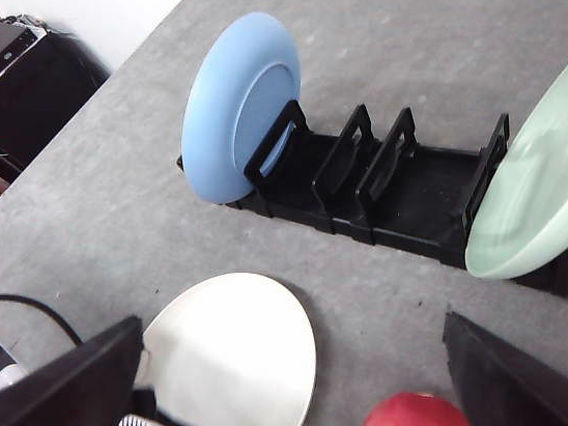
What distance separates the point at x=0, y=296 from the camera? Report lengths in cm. 66.0 cm
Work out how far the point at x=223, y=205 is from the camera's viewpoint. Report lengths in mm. 577 mm
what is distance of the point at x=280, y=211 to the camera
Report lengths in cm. 51.1 cm
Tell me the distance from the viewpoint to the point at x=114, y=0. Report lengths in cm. 132.9 cm
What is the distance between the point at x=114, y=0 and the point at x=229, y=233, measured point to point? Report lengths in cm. 107.7 cm
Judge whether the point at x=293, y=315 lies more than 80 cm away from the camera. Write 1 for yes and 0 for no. 0
